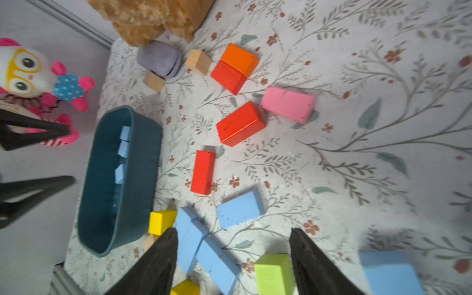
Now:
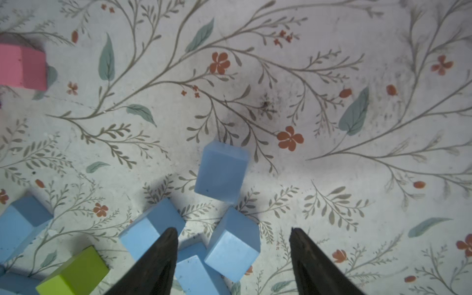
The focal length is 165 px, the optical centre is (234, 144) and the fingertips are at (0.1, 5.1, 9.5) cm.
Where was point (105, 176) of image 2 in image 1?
[329, 201]
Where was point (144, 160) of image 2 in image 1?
[381, 203]
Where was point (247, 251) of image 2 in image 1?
out of view
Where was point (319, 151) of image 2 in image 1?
out of view
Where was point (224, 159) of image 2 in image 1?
out of view
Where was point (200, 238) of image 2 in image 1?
out of view
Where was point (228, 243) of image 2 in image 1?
out of view
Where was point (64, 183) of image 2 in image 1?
[287, 192]
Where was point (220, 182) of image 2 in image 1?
out of view
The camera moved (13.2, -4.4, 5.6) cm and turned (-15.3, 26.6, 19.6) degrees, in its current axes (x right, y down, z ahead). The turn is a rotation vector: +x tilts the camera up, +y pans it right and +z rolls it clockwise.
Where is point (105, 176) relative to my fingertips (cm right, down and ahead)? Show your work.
Same point in image 1: (329, 201)
Lens distortion: small
Without the rotation = (329, 201) rotated by (15.3, -26.6, -19.6) degrees = (247, 133)
Shift in x = 247 - 105 = 142 px
Pixels from centre = 247 - 234 = 13 px
Depth = (focal length * move right - pixels from centre * move ahead) / shift = (165 * 13.2 - 13 * 5.6) / 142 = (2178 - 72.8) / 142 = 2105.2 / 142 = 14.8 cm
Right of the camera: about -11.5 cm
Down from the camera: about 2.7 cm
Offset = (right, down, depth) - fingertips = (-11.5, 2.7, 14.8) - (0.1, 5.1, 9.5) = (-11.6, -2.4, 5.3) cm
Would closing now pinch that exact spot? no
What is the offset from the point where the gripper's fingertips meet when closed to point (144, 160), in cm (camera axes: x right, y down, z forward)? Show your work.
Same point in image 1: (381, 203)
Lens distortion: small
Without the rotation = (381, 203) rotated by (15.3, -26.6, -19.6) degrees = (279, 121)
Shift in x = 279 - 144 = 135 px
Pixels from centre = 279 - 234 = 45 px
Depth = (focal length * move right - pixels from centre * move ahead) / shift = (165 * 13.2 - 45 * 5.6) / 135 = (2178 - 252) / 135 = 1926 / 135 = 14.3 cm
Right of the camera = (x - centre x) * depth / focal length = (144 - 234) * 14.3 / 165 = -7.8 cm
Down from the camera = (y - centre y) * depth / focal length = (160 - 144) * 14.3 / 165 = 1.4 cm
Offset = (right, down, depth) - fingertips = (-7.8, 1.4, 14.3) - (0.1, 5.1, 9.5) = (-7.9, -3.7, 4.8) cm
Would closing now pinch that exact spot? no
